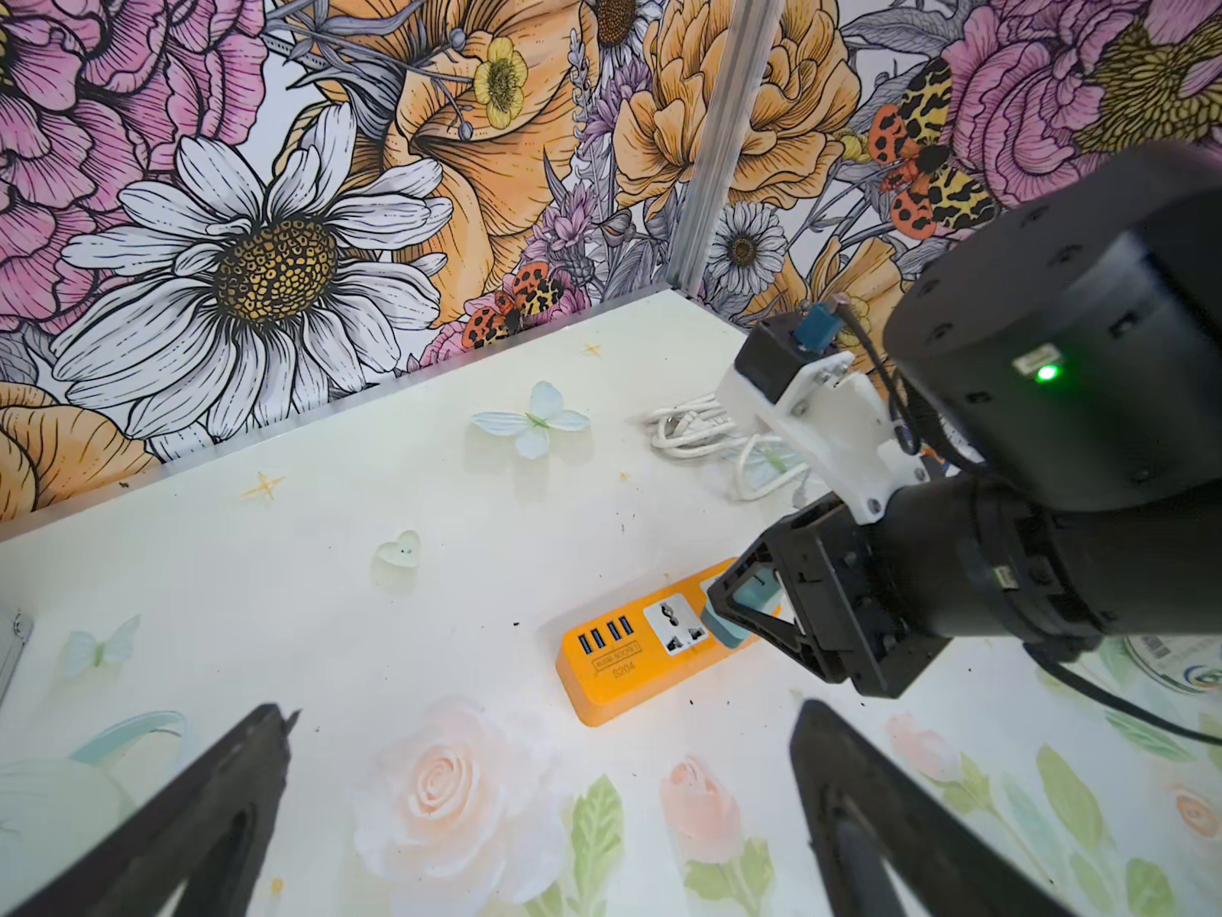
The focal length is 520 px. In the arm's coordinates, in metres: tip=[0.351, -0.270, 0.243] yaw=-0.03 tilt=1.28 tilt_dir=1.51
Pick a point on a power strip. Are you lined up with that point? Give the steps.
Power strip: pixel (635, 651)
Where the gripper would land, going straight down: (503, 916)
Gap right in the picture ≈ 0.076 m
Gap up in the picture ≈ 0.121 m
Picture right, in the arm's axes = (cos(yaw), sin(yaw)) = (cos(-0.03), sin(-0.03)) = (1.000, -0.030)
Picture up, in the arm's axes = (-sin(yaw), cos(yaw)) = (0.030, 1.000)
Move = gap right × picture right + gap up × picture up = 0.076 × (1.000, -0.030) + 0.121 × (0.030, 1.000) = (0.080, 0.119) m
Goal = tip + move = (0.351, -0.270) + (0.080, 0.119) = (0.431, -0.151) m
Distance to move = √(0.080² + 0.119²) = 0.143 m
Lined up (within 0.02 m)? 0.143 ≥ 0.02, so no
